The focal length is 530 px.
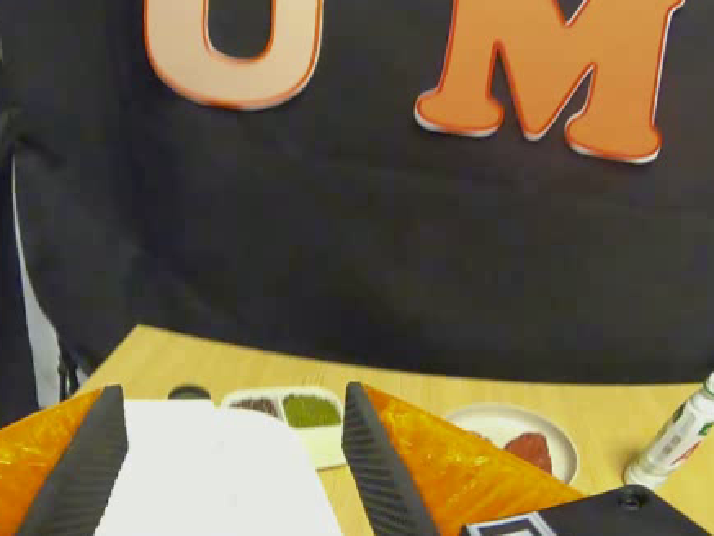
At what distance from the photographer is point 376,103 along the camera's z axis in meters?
0.675

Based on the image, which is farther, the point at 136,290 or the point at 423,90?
the point at 136,290

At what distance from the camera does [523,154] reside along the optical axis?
2.198 feet

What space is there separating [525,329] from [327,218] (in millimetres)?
371

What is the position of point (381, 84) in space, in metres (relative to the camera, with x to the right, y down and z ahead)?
(0.040, -0.275, 0.659)

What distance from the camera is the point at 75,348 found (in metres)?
1.128

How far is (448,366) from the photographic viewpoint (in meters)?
0.865

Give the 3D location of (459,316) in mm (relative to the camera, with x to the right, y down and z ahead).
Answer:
(163, 88, 811)

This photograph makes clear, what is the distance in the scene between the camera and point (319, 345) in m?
0.902

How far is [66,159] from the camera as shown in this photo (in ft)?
2.778

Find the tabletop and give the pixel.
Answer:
[711, 507]

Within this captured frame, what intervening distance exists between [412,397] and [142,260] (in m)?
0.574

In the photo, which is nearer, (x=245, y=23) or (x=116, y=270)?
(x=245, y=23)

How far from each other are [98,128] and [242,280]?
40.7 cm

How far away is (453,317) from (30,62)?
34.97 inches

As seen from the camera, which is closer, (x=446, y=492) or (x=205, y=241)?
(x=446, y=492)

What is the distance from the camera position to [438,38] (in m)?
0.612

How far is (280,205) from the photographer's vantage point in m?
0.783
